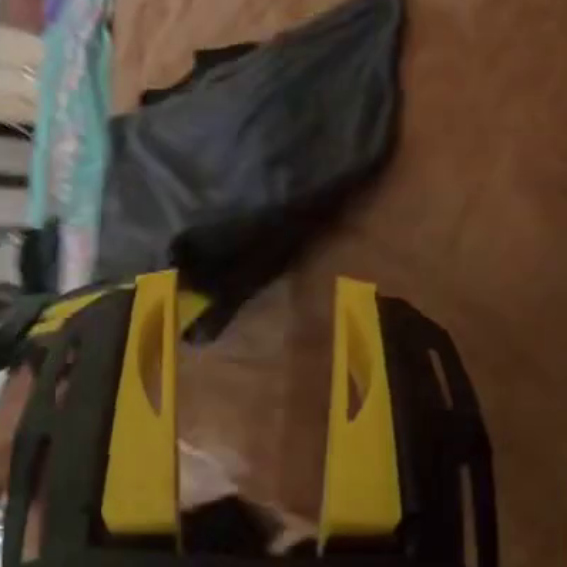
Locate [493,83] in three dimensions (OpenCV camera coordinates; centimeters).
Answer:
(13.1, -12.1, 21.1)

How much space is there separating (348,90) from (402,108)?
5.4 cm

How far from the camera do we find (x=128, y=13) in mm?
716

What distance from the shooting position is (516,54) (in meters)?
0.197

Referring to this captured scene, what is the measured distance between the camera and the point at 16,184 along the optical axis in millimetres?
3386

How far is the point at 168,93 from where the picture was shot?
52.8 cm

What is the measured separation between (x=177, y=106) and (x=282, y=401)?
1.329 ft

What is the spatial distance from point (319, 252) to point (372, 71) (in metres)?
0.146

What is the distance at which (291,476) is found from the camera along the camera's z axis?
0.328 meters

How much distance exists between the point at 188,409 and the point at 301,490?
0.186 metres

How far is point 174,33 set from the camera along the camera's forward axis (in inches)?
21.50

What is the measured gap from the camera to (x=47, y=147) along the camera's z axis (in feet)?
4.191

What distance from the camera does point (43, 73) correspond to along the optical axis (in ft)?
5.318

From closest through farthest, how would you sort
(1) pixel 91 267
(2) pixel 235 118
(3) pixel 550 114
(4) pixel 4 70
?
(3) pixel 550 114 < (2) pixel 235 118 < (1) pixel 91 267 < (4) pixel 4 70

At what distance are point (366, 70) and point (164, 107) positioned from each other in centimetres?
35.7

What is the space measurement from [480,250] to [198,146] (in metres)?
0.352

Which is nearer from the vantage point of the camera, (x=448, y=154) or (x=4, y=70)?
(x=448, y=154)

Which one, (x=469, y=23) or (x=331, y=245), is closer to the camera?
(x=469, y=23)

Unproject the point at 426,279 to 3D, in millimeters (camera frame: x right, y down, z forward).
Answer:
(92, -2, 250)

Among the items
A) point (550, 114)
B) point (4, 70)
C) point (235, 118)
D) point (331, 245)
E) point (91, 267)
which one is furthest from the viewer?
point (4, 70)

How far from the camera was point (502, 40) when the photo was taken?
20.2cm

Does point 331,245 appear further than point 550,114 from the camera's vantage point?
Yes

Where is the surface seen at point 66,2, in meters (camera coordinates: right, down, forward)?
(-0.957, -1.296, 1.388)
